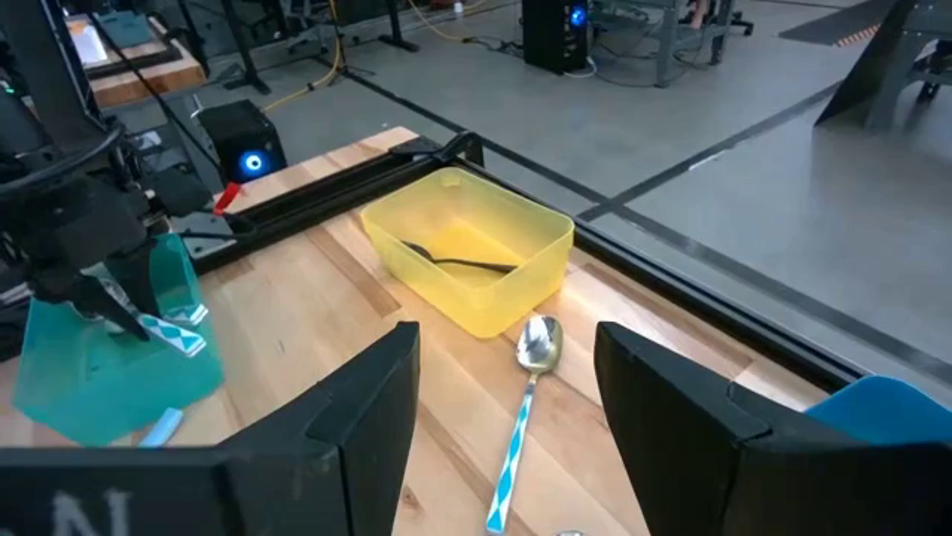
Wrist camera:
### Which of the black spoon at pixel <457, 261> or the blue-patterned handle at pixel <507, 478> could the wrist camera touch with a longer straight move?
The black spoon

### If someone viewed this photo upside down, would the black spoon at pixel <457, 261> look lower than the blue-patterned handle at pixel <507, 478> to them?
Yes

